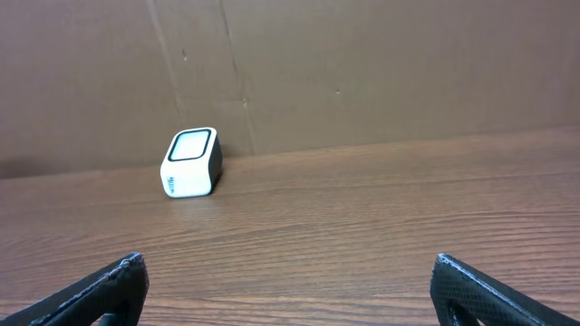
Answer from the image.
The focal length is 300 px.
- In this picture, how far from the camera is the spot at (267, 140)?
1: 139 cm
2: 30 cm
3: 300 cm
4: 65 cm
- 4
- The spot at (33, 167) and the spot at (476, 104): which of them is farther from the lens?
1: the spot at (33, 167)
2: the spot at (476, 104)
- 1
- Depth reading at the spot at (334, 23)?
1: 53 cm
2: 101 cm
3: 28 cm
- 1
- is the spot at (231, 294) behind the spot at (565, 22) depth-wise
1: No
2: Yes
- 1
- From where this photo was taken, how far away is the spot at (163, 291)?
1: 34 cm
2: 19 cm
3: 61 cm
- 1
